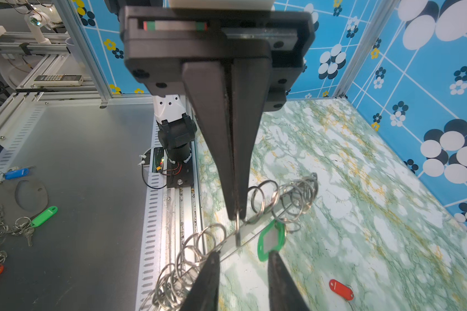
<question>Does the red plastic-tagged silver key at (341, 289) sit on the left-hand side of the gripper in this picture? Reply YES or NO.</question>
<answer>NO</answer>
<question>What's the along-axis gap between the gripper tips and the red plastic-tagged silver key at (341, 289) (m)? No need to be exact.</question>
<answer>0.17m ahead.</answer>
